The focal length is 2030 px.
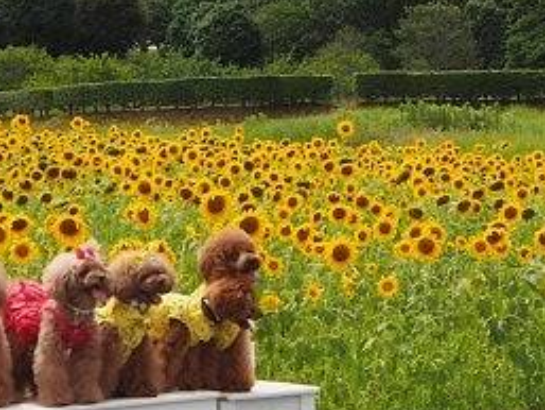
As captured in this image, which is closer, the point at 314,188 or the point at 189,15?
the point at 314,188

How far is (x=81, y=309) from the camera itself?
249 inches

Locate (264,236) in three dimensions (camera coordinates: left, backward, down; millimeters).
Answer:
(43, -10165, 159)

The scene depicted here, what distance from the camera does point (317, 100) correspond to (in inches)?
1751

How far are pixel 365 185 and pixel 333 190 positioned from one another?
1.41 m

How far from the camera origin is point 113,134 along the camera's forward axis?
17568mm

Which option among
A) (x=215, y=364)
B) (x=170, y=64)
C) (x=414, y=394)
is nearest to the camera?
(x=215, y=364)

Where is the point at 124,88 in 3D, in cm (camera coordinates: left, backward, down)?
(312, -4257, -246)

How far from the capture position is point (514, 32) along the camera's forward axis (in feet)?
219

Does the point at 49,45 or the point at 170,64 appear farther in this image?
the point at 49,45

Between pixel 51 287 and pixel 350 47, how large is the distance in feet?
233

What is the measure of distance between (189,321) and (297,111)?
120 feet

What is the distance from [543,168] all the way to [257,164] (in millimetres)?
2099

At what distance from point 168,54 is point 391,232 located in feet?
178

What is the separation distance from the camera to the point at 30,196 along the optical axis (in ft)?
41.9

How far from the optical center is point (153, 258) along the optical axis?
6.52 meters

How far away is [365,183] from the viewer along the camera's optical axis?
49.4 feet

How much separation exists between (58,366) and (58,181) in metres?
7.52

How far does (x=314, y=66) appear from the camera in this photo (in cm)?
5835

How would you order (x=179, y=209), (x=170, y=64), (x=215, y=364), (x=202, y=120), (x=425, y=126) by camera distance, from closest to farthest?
1. (x=215, y=364)
2. (x=179, y=209)
3. (x=425, y=126)
4. (x=202, y=120)
5. (x=170, y=64)

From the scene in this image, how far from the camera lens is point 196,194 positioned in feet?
39.7

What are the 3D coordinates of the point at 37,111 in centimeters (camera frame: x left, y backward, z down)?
(484, -4146, -192)

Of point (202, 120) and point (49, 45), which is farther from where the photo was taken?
point (49, 45)
